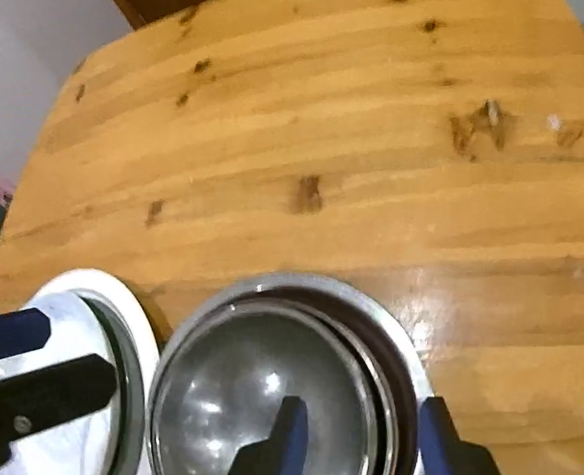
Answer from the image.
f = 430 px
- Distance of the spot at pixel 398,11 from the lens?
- 36.1 cm
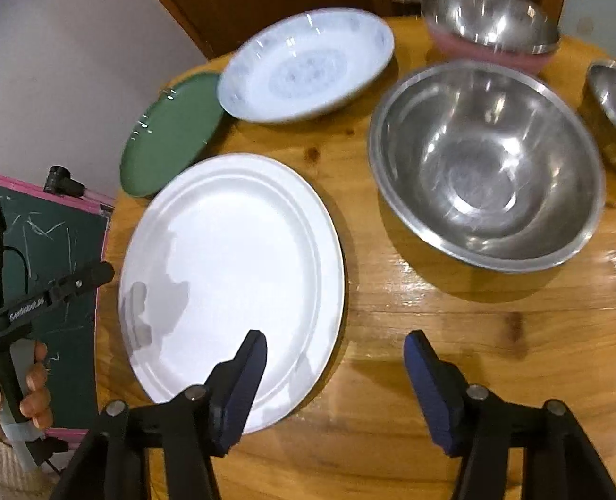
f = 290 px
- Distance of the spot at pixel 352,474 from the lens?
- 15.5 cm
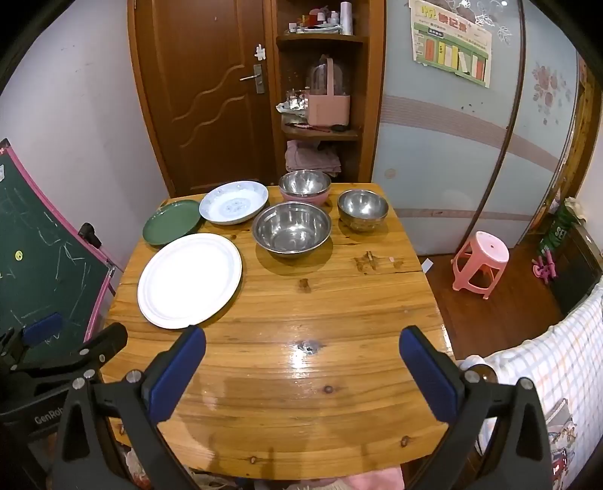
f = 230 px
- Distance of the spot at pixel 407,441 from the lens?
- 21.6 cm
